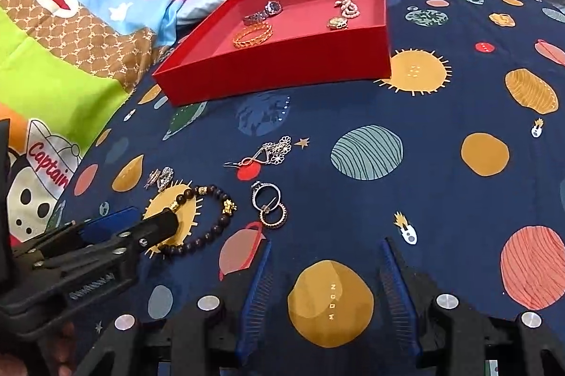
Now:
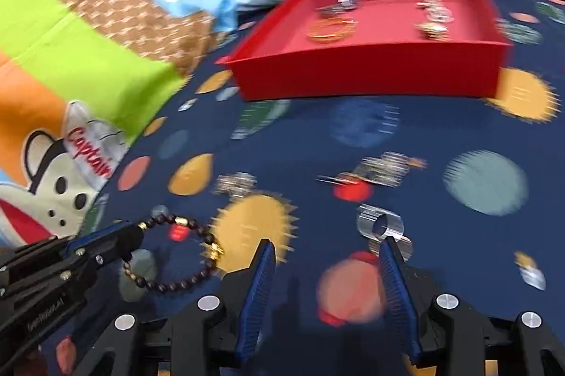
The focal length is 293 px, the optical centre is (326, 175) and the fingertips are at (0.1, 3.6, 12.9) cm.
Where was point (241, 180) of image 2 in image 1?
[164, 173]
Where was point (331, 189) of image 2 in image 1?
[235, 173]
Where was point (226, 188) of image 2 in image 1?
[153, 181]
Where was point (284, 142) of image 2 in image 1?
[200, 138]
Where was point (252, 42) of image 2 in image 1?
[181, 52]
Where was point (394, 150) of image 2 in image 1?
[285, 134]
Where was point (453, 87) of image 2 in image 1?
[344, 73]
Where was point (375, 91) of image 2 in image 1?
[283, 84]
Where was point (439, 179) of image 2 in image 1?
[328, 155]
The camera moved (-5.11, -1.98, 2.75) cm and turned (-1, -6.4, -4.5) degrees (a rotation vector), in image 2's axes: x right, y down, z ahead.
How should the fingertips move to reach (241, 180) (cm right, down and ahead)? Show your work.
Match in image 1: (164, 173)
Lens distortion: too large to triangulate
Estimated depth: about 22.1 cm
Right of the camera: about -6.6 cm
Down from the camera: about 0.4 cm
Offset = (right, down, depth) - fingertips = (-6.6, 0.4, 22.1) - (0.1, 3.6, 12.9) = (-6.7, -3.2, 9.2) cm
Between the fingers? no
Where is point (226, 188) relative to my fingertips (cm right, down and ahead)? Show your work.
Match in image 1: (153, 181)
Lens distortion: too large to triangulate
Estimated depth: about 22.0 cm
Right of the camera: about -7.9 cm
Down from the camera: about 1.0 cm
Offset = (right, down, depth) - fingertips = (-7.9, 1.0, 22.0) - (0.1, 3.6, 12.9) = (-8.0, -2.6, 9.1) cm
Between the fingers? no
